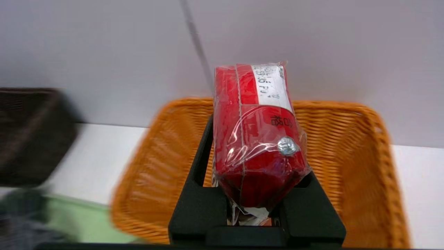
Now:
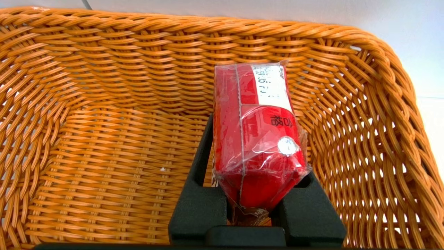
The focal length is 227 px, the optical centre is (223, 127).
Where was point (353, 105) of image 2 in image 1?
[361, 147]
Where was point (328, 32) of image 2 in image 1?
[337, 104]
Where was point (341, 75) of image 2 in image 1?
[352, 128]
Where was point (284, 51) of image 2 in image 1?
[312, 114]
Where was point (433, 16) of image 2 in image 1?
[409, 93]
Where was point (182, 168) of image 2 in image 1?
hidden
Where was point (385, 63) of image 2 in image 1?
[372, 121]
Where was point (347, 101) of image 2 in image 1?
[357, 145]
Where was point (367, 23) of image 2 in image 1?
[366, 97]
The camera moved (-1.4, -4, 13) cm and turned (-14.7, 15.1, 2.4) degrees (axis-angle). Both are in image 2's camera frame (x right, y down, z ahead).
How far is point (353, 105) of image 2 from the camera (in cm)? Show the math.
Same point in image 1: (361, 147)
Lens distortion: small
Without the rotation = (361, 147) rotated by (14.7, -15.1, -2.4) degrees = (289, 85)
Shift in x = 289 - 353 = -64 px
Pixels from centre = 289 - 223 = 66 px
Depth = (focal length * move right - pixels from centre * move ahead) / shift = (227 * (-1.4) - 66 * 13) / (-64) = (-317.8 - 858) / (-64) = -1175.8 / (-64) = 18.4 cm
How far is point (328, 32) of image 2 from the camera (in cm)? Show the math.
Same point in image 1: (337, 104)
Lens distortion: small
Without the rotation = (337, 104) rotated by (14.7, -15.1, -2.4) degrees = (271, 43)
Shift in x = 271 - 328 = -57 px
Pixels from centre = 271 - 223 = 48 px
Depth = (focal length * move right - pixels from centre * move ahead) / shift = (227 * (-1.4) - 48 * 13) / (-57) = (-317.8 - 624) / (-57) = -941.8 / (-57) = 16.5 cm
